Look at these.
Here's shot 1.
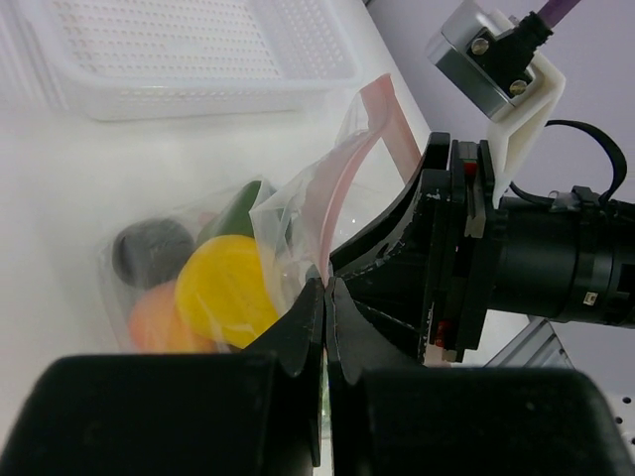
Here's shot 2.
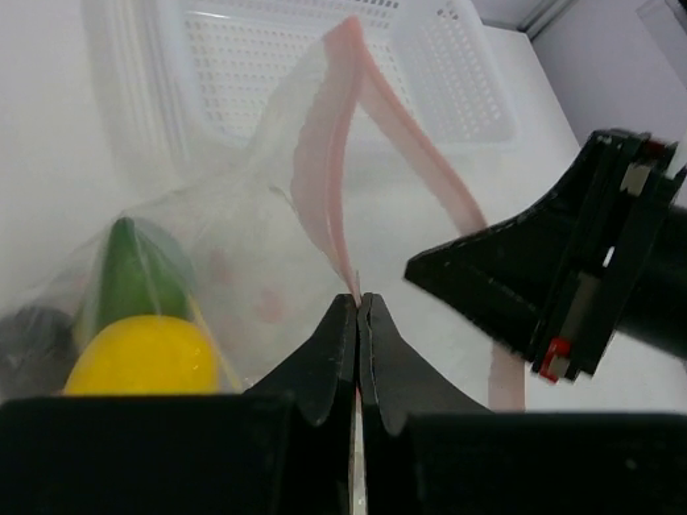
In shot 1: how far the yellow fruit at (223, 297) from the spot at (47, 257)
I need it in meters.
0.185
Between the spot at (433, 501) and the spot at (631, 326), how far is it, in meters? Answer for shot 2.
0.193
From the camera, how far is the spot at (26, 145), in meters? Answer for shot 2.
0.407
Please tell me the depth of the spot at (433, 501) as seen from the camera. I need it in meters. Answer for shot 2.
0.031
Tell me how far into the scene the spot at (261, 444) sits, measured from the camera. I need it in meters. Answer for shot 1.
0.033
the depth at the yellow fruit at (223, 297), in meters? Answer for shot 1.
0.249
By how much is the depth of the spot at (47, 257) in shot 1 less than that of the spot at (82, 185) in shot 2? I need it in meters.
0.092
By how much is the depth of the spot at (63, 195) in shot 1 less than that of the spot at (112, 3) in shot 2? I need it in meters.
0.147
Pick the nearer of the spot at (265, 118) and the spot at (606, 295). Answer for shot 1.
spot at (606, 295)
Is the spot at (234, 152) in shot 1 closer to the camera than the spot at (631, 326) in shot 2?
no
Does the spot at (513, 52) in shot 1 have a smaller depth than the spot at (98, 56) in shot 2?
yes
